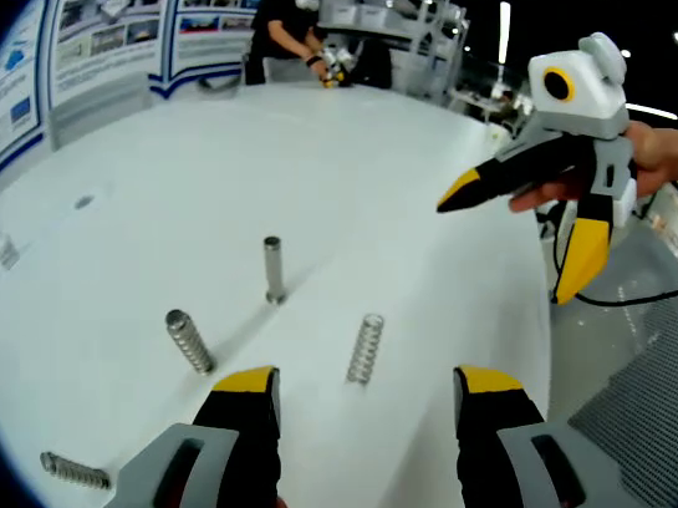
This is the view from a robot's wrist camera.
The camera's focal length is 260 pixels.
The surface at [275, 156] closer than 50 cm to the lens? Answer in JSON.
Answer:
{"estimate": true}
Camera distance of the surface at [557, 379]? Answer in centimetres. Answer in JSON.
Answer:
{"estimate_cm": 16.2}
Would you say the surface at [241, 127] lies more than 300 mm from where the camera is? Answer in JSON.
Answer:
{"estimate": true}
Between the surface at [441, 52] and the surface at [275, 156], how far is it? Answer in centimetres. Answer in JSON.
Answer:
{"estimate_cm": 307.3}
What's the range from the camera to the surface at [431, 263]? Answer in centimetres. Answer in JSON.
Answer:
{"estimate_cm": 25.2}
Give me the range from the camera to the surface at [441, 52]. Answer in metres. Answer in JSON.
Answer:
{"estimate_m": 2.214}
